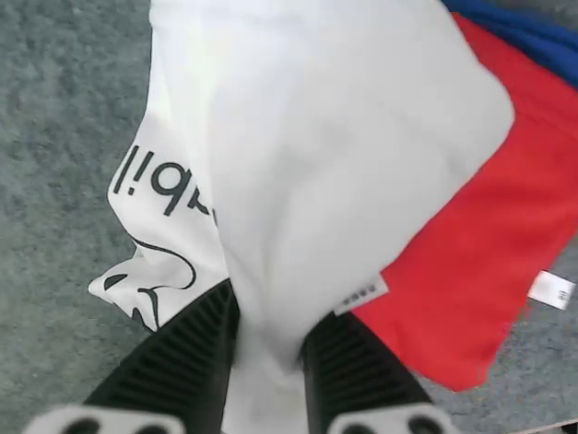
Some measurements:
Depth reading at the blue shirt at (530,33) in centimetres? Close to 21.4 centimetres.
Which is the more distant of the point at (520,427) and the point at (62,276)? Looks like the point at (520,427).
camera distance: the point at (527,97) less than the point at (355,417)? No.
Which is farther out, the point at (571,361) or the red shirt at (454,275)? The point at (571,361), it's more distant.
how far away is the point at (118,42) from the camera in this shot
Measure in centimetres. Estimated at 20.4 centimetres.
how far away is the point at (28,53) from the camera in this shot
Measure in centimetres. Depth: 20.3 centimetres.
